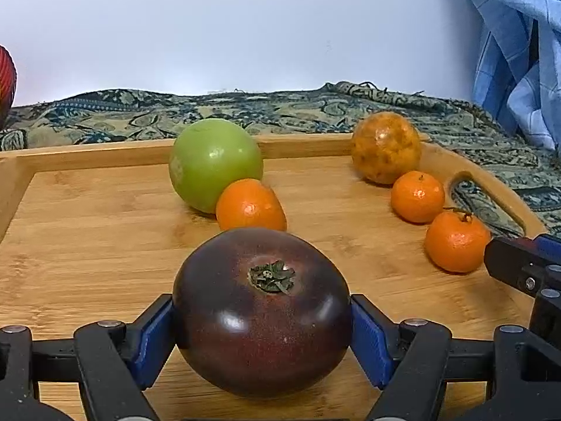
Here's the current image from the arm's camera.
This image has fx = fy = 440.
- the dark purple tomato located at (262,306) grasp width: 56 mm
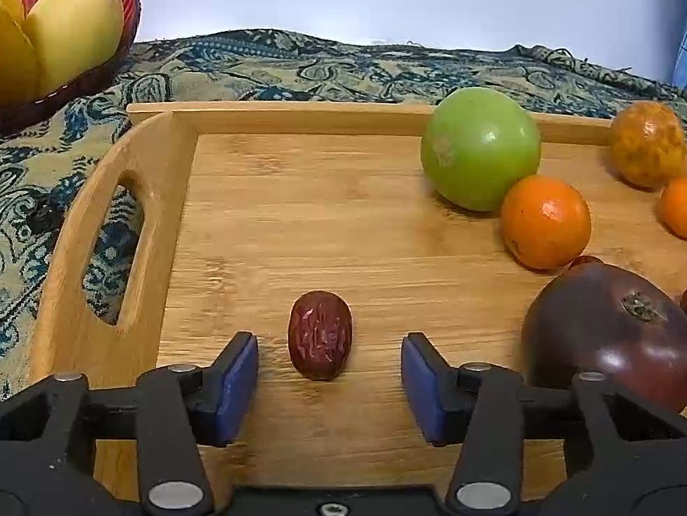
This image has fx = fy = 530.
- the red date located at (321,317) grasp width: 21 mm
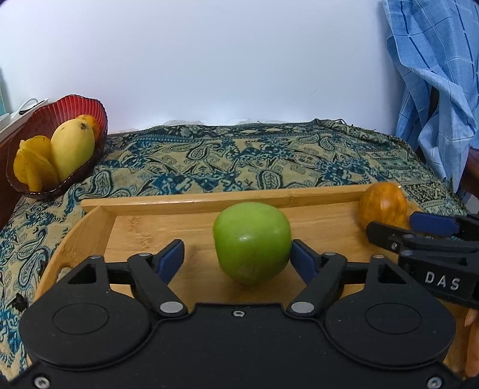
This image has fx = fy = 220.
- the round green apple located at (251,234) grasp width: 49 mm
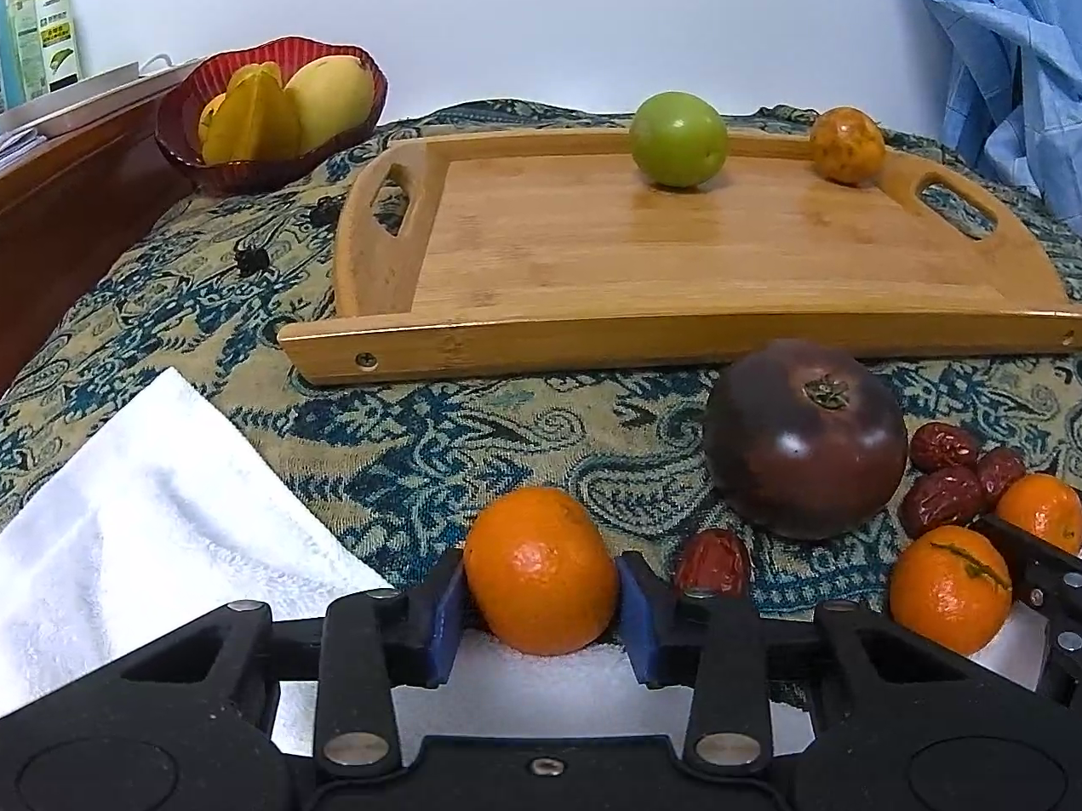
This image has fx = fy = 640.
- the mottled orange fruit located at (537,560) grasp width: 32 mm
